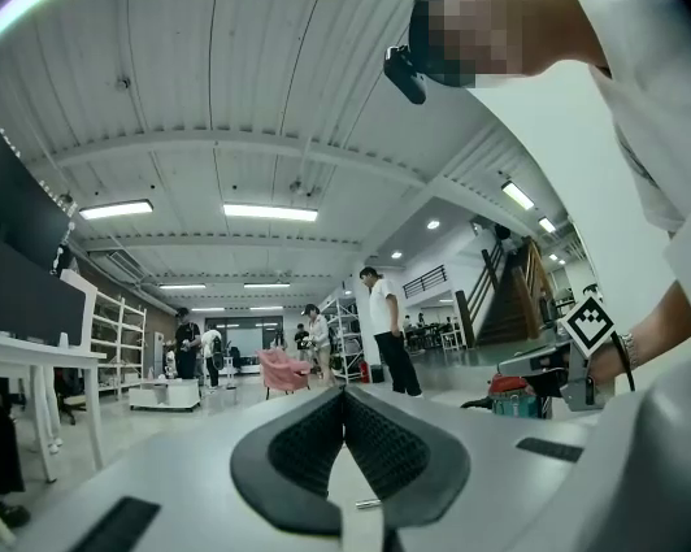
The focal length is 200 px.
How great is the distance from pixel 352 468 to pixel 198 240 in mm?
3903

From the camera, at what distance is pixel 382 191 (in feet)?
9.677

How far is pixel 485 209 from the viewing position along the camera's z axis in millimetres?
3165

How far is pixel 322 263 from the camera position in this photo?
5076 millimetres

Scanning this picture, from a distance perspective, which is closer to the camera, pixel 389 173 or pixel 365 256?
pixel 389 173

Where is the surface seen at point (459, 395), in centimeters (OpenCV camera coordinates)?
(131.5, 134.6, 183.7)

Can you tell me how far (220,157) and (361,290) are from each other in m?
3.513

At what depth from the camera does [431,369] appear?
8.178ft

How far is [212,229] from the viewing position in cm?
302.5

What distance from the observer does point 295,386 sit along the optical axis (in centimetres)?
246.1

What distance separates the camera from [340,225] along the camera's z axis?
365.0 cm

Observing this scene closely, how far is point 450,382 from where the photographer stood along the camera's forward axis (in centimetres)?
217.3

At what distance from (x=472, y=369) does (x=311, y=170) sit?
10.347ft

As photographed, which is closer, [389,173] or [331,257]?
[389,173]

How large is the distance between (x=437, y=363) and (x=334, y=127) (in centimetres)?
356.7

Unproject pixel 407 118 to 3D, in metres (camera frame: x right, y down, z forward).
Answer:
(0.687, -1.757, 1.838)

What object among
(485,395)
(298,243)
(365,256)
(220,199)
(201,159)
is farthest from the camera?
(365,256)

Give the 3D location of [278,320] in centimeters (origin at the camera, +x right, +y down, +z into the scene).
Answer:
(-192.1, 125.8, 534.9)

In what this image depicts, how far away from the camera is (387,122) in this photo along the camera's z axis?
1.880 m

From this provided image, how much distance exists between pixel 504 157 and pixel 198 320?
24.952 ft

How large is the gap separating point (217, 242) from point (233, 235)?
1.013 feet

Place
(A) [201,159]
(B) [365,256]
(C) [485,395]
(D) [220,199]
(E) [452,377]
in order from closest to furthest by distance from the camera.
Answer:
1. (C) [485,395]
2. (A) [201,159]
3. (E) [452,377]
4. (D) [220,199]
5. (B) [365,256]

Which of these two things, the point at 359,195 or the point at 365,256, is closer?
the point at 359,195
